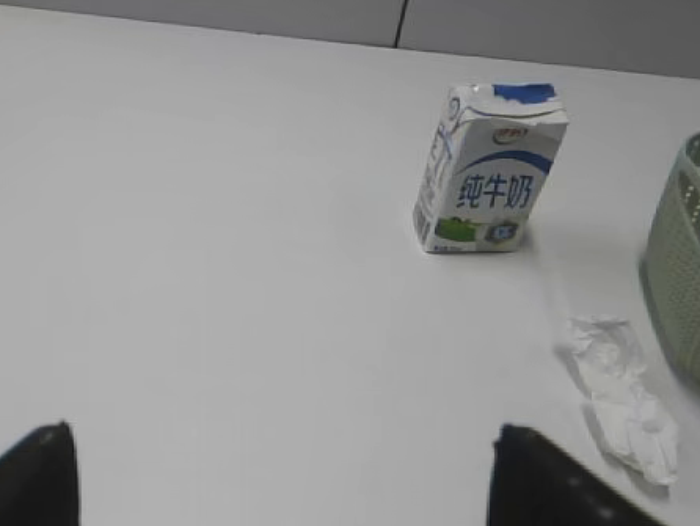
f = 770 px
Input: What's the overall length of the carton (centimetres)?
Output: 11.2 cm
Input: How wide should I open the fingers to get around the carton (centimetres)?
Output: 7.2 cm
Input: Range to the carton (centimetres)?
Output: 45.4 cm
